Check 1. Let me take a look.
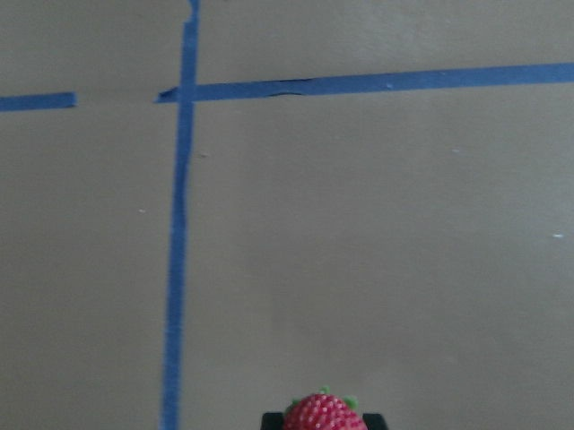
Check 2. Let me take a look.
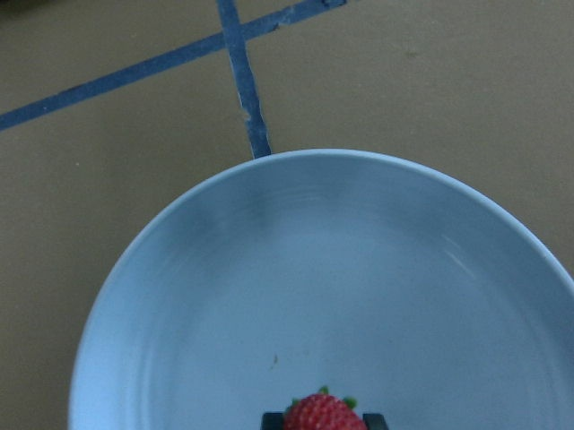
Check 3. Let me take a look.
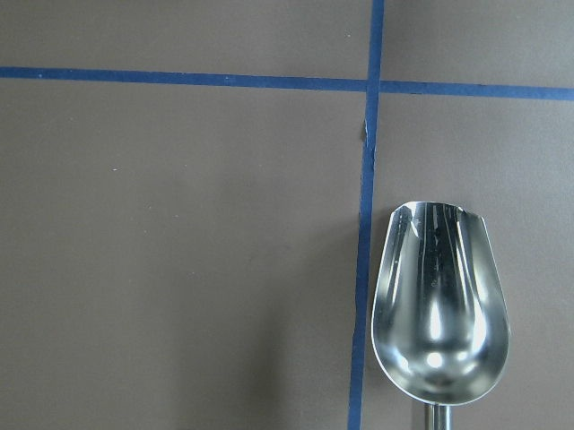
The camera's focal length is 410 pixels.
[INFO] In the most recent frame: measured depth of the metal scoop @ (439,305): 31.8 cm
